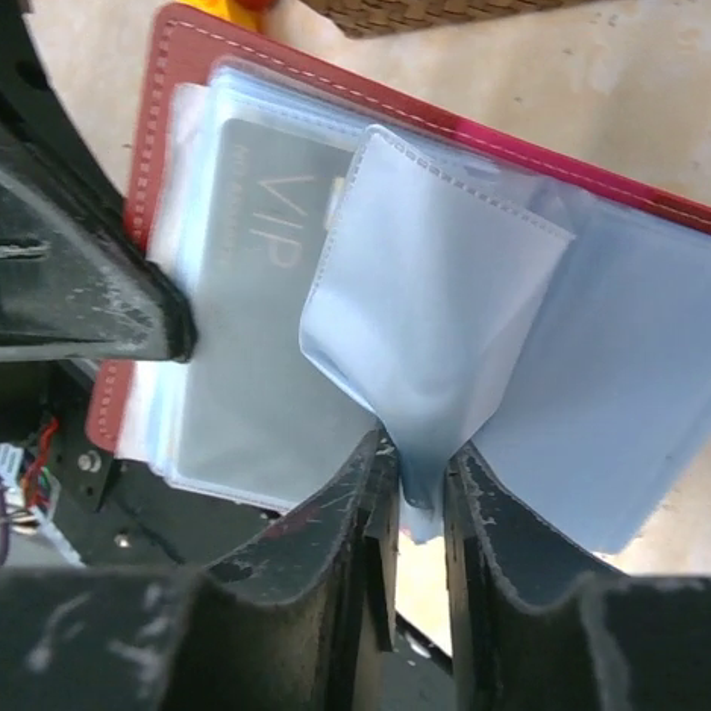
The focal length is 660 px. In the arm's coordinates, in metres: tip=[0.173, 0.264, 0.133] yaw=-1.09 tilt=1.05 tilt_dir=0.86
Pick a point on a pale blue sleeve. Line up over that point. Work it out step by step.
Pale blue sleeve: at (429, 302)
Where the gripper would land: (591, 424)
Gap right in the image ≈ 0.022 m (as if seen from straight overhead; perspective puts the point's pixel left of the landing spot)
Gap up in the image ≈ 0.027 m
Image right, in the arm's axes = (cos(yaw), sin(yaw)) = (cos(-1.09), sin(-1.09)) = (0.462, -0.887)
Image up, in the arm's axes = (-sin(yaw), cos(yaw)) = (0.887, 0.462)
Move = gap right * image right + gap up * image up = 0.022 * (0.462, -0.887) + 0.027 * (0.887, 0.462) = (0.034, -0.007) m
Target = tip + move = (0.173, 0.264) + (0.034, -0.007) = (0.207, 0.257) m
Distance to move = sqrt(0.034^2 + (-0.007)^2) = 0.035 m
Lined up to begin with (within 0.02 m)? 0.035 >= 0.02, so no
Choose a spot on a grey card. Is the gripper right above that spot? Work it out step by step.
Grey card: at (263, 272)
Where the gripper would land: (591, 424)
Gap right in the image ≈ -0.015 m
Gap up in the image ≈ 0.035 m
Image right, in the arm's axes = (cos(yaw), sin(yaw)) = (cos(-1.09), sin(-1.09)) = (0.462, -0.887)
Image up, in the arm's axes = (-sin(yaw), cos(yaw)) = (0.887, 0.462)
Move = gap right * image right + gap up * image up = -0.015 * (0.462, -0.887) + 0.035 * (0.887, 0.462) = (0.024, 0.029) m
Target = tip + move = (0.173, 0.264) + (0.024, 0.029) = (0.197, 0.293) m
Distance to move = sqrt(0.024^2 + 0.029^2) = 0.038 m
Lined up (within 0.02 m)? 0.038 >= 0.02, so no
